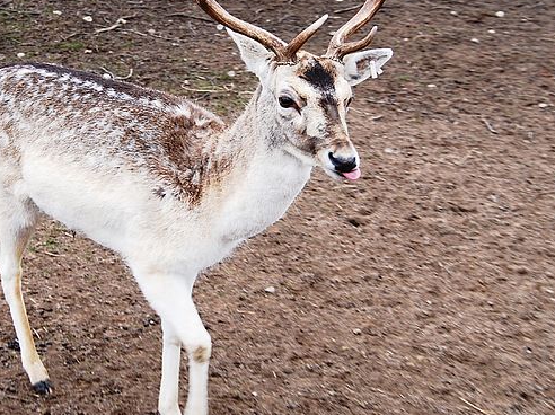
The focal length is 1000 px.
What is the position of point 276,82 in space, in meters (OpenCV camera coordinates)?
(0.00, -0.44, 3.49)

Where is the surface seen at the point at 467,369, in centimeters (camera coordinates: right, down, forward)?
(80, 68, 429)

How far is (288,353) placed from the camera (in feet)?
14.4

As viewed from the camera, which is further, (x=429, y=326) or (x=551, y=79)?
(x=551, y=79)

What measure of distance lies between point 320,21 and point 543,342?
5.99ft

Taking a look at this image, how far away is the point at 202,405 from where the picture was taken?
3659 mm

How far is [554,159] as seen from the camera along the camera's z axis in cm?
629

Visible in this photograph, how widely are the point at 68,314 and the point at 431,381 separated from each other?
5.43 ft

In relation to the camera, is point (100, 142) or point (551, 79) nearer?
point (100, 142)

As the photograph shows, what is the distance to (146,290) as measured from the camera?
3.57 meters

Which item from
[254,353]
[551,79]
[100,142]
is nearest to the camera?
[100,142]

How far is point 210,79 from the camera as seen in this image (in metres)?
7.27

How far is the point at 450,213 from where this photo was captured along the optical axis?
563 centimetres

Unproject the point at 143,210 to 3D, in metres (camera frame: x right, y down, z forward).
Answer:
(-0.48, 0.01, 3.56)

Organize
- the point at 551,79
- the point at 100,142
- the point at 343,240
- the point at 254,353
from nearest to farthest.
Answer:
1. the point at 100,142
2. the point at 254,353
3. the point at 343,240
4. the point at 551,79

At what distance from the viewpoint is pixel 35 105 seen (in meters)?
3.84

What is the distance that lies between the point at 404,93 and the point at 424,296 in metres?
2.69

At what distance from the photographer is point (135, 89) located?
158 inches

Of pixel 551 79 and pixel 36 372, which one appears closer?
pixel 36 372

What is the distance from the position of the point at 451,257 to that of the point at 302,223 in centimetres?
83

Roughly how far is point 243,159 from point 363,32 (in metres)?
5.03

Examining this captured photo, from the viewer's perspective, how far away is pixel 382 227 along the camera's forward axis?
18.0ft

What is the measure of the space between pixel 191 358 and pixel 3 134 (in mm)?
1153
